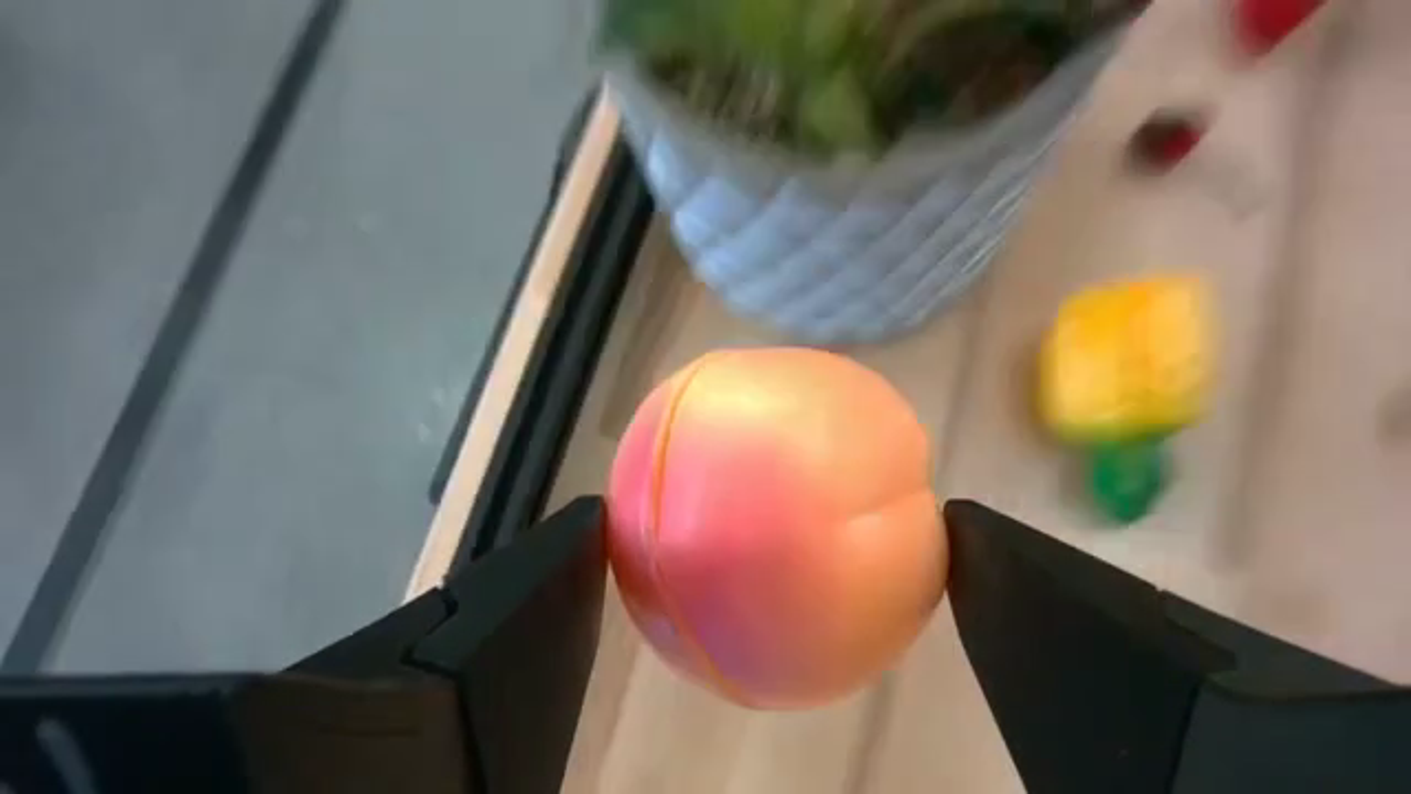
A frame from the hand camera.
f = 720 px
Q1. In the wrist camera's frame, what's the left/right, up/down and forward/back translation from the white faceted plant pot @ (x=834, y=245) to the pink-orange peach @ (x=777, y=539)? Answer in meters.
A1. 0.023 metres left, 0.057 metres down, 0.090 metres back

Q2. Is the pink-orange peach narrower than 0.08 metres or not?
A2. yes

